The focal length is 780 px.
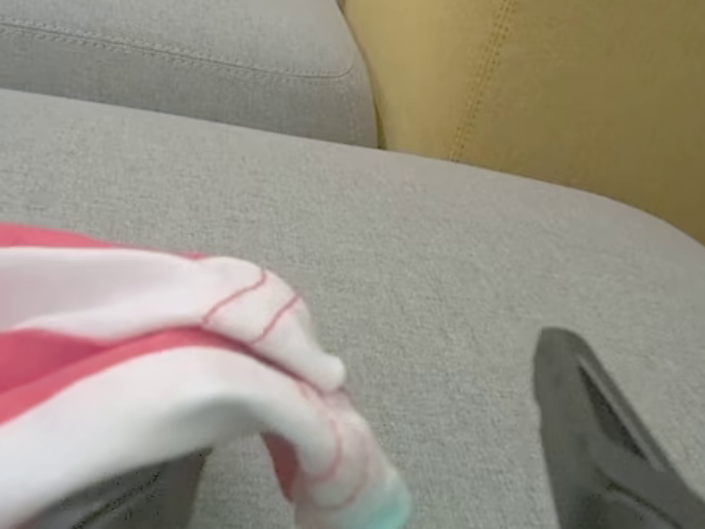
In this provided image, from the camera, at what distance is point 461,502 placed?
0.707ft

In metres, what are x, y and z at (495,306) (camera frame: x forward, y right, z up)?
(0.306, 0.056, -0.017)

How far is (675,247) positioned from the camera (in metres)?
0.435

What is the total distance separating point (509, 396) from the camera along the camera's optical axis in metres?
0.261

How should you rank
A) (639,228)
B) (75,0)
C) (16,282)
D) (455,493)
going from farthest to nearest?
(75,0)
(639,228)
(455,493)
(16,282)

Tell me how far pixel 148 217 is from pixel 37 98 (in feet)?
0.452

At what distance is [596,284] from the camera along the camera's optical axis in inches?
13.78

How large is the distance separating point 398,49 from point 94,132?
370 mm

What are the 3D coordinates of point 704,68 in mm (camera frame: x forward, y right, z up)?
(566, 255, 142)

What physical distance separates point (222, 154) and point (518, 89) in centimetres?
27.8

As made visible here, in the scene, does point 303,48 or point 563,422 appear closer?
point 563,422

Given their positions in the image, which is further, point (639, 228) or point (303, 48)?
point (303, 48)

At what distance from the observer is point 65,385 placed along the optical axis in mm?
87

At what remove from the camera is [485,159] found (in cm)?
59.4

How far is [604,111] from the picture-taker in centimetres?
57.5

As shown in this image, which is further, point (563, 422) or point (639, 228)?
point (639, 228)

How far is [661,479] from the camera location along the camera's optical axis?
3.04 inches

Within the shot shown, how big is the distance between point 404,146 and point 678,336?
0.352 metres

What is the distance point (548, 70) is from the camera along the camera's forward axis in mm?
555

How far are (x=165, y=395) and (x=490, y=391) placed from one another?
188 millimetres

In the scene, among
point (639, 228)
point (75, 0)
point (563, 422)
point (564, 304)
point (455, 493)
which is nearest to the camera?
point (563, 422)

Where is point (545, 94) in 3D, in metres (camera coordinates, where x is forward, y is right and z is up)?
(0.564, 0.139, 0.122)

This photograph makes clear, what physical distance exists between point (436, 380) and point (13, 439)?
18.9 cm
